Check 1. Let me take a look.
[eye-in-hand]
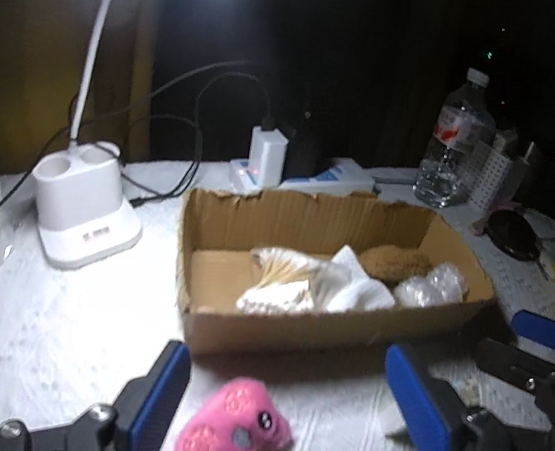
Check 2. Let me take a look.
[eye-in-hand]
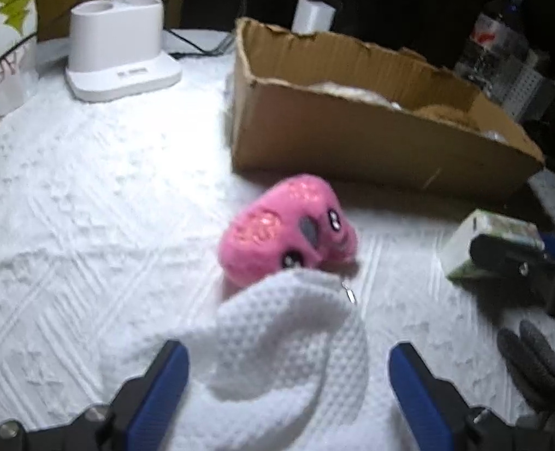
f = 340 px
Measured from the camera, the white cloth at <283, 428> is 11 centimetres away.
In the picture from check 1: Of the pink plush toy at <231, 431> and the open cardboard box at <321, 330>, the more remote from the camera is the open cardboard box.
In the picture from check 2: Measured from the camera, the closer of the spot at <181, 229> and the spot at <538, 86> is the spot at <181, 229>.
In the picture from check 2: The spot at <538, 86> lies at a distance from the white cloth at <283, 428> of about 60 centimetres.
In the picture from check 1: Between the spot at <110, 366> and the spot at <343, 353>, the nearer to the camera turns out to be the spot at <110, 366>.
